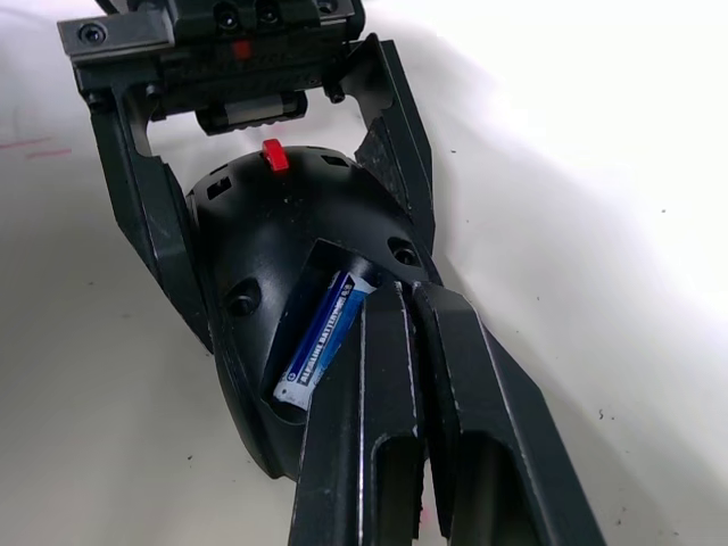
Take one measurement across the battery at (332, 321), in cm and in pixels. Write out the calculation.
Physical size ≈ 3.2 cm
Edge pixels: (287, 401), (357, 277)
Size in pixels = √((357 - 287)² + (401 - 277)²) = 142 px
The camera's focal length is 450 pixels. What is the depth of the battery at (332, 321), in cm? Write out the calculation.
Distance = focal length · physical size / size in pixels = 450 · 3.2 / 142 = 10.1 cm
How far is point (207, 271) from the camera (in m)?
0.112
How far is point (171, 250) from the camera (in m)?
0.105
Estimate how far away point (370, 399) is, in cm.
6.0
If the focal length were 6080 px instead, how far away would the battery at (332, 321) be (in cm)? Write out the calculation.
Distance = focal length · physical size / size in pixels = 6080 · 3.2 / 142 = 137.0 cm
